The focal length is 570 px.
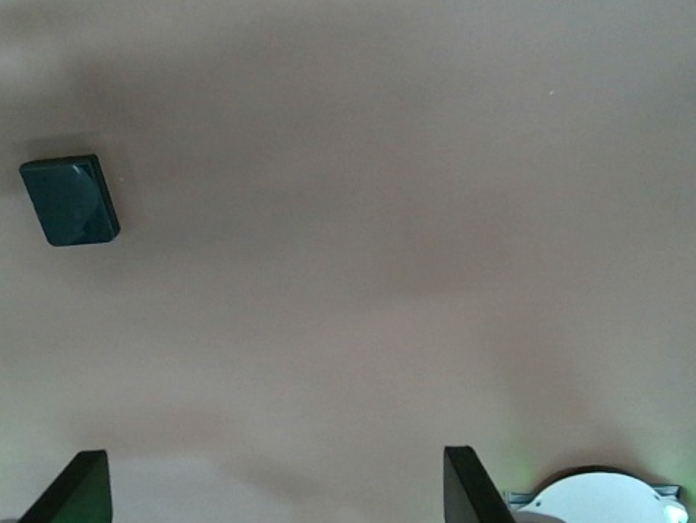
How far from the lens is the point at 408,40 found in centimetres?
43.8

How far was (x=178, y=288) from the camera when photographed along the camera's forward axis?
56.8 cm

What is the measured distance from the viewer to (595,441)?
0.631m

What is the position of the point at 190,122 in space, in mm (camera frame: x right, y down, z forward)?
(-136, -120, 481)

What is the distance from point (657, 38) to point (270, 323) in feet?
1.356

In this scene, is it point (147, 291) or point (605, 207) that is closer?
point (605, 207)

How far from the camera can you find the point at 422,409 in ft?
2.053

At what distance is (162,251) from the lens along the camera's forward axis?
0.547m

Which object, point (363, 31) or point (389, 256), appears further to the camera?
point (389, 256)

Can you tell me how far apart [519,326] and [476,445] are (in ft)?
0.550

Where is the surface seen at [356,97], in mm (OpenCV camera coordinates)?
(6, -133, 462)

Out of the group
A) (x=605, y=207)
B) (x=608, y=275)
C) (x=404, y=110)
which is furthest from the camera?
(x=608, y=275)

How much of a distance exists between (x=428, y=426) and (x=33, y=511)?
1.837ft

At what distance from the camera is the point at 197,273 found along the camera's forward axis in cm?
55.7

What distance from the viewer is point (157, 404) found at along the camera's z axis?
0.651 metres

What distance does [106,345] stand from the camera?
61.3 centimetres

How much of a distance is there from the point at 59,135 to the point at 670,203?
1.752 feet

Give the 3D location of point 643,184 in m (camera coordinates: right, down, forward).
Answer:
(0.245, -0.064, 0.483)

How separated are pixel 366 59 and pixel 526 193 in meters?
0.177

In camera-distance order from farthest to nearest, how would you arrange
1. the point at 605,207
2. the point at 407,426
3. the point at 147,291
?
1. the point at 407,426
2. the point at 147,291
3. the point at 605,207

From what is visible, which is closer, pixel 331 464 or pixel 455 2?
pixel 455 2

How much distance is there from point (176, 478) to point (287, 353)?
26.3 cm

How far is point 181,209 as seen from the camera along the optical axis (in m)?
0.522
